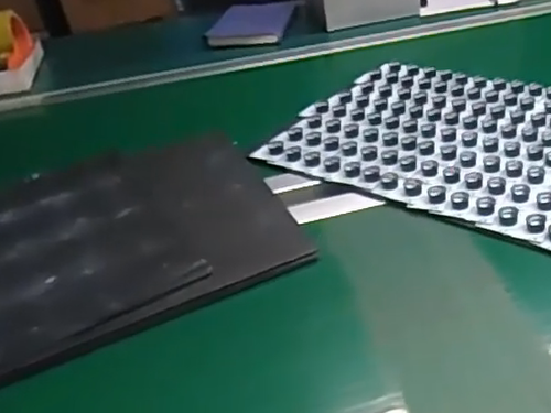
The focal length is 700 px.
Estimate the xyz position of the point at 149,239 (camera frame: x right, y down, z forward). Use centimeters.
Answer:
(-13.7, 3.7, 83.9)

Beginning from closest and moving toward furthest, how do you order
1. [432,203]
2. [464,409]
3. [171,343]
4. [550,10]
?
[464,409], [171,343], [432,203], [550,10]

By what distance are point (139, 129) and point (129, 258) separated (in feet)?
1.895

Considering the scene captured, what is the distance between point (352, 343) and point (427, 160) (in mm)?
312

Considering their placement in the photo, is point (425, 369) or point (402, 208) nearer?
point (425, 369)

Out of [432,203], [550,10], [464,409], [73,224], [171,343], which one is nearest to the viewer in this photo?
[464,409]

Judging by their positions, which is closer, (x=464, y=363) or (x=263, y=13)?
(x=464, y=363)

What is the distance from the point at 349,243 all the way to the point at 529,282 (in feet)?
0.674

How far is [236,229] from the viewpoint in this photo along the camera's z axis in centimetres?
82.9

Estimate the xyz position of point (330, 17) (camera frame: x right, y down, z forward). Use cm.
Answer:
(10.7, -36.5, 134.8)

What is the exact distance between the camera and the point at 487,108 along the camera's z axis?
96.2cm

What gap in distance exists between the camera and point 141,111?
1349 millimetres

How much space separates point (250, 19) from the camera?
55.96 inches

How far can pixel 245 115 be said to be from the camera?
4.393 ft

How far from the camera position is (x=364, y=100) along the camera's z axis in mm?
1055

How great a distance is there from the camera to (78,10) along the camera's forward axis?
265.4cm

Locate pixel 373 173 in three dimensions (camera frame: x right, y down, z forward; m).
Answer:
(0.124, -0.042, 0.873)

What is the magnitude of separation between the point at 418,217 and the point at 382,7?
698 millimetres

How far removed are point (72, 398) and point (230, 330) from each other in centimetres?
14.9

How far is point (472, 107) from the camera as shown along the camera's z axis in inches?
38.44

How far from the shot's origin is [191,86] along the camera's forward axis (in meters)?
1.342

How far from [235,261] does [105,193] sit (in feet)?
0.786

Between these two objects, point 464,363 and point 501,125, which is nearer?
point 464,363
